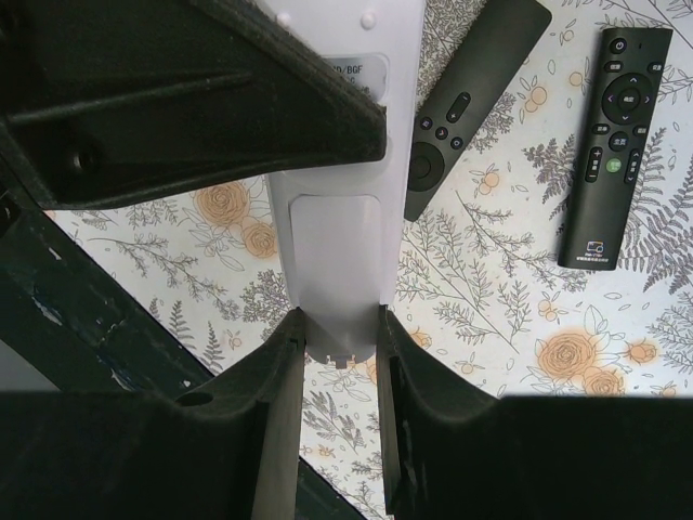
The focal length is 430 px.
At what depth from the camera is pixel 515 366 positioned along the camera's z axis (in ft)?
1.104

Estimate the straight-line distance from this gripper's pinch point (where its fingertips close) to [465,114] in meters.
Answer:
0.183

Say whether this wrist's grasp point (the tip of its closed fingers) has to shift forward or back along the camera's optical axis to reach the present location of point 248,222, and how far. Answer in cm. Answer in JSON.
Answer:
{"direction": "forward", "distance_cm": 16.6}

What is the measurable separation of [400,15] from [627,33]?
236 mm

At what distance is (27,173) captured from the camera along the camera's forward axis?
9.0 centimetres

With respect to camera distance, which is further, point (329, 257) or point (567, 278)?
point (567, 278)

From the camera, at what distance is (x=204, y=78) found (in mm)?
90

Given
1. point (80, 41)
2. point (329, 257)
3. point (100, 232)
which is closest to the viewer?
point (80, 41)

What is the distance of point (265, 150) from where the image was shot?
10.4 centimetres

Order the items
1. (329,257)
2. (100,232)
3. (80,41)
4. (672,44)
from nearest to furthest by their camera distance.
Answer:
(80,41)
(329,257)
(672,44)
(100,232)

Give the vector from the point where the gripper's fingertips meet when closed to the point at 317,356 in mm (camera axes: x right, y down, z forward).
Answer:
(-9, 14, 4)

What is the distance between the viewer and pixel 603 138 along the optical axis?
0.266 metres

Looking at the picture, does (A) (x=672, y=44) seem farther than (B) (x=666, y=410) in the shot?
Yes

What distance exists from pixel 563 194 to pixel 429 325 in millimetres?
134

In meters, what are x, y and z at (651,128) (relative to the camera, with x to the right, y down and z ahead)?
(0.199, -0.089, 0.275)

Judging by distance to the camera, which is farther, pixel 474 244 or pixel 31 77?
pixel 474 244

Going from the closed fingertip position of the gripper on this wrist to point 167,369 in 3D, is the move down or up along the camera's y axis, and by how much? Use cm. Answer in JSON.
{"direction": "down", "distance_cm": 7.1}

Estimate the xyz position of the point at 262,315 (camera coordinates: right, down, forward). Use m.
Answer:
(-0.067, 0.040, 0.338)

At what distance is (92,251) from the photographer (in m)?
0.332

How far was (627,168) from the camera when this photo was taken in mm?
270

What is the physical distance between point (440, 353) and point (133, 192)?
281 millimetres

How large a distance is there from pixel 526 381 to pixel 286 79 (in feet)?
1.060

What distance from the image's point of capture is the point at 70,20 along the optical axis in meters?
0.083

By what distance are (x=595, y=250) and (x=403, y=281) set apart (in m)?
0.133

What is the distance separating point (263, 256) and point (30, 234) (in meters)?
0.189

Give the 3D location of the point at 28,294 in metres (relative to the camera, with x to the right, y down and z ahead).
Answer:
(-0.264, 0.024, 0.349)

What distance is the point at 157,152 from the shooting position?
4.10 inches
